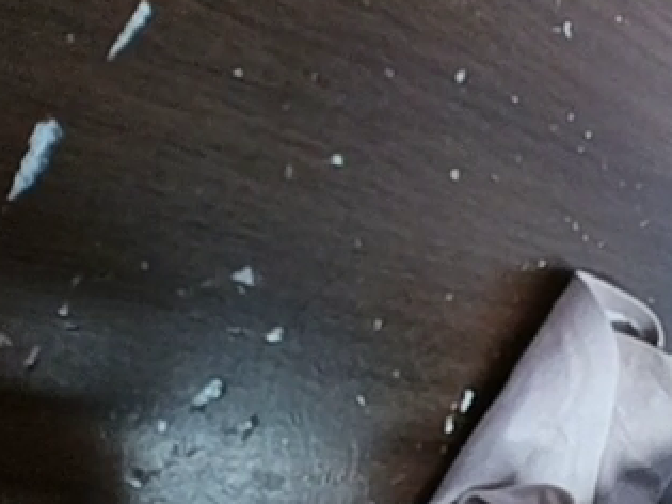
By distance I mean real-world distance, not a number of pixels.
Input: How far off is the spot at 178,161 from the spot at 84,7? Tell me briefly.
Output: Somewhere around 2.7 cm.
Input: Check which of the spot at 342,244 and the spot at 178,161 is farther from the camera. Answer in a sentence.
Output: The spot at 342,244 sits farther back.
Input: How far does the camera sit from the spot at 94,221? Tell me briefly.
Output: Approximately 10.0 cm.
Input: Estimate the true distance between the spot at 530,35 and the spot at 103,383. Answer in a sentence.
Output: It comes to 11.5 cm.
Input: Need the closer of the spot at 103,383 and the spot at 530,35 to the camera. Tell me briefly.
Output: The spot at 103,383, I think.
Input: depth of the spot at 84,7
Answer in a sentence.
Output: That's 9.4 cm.
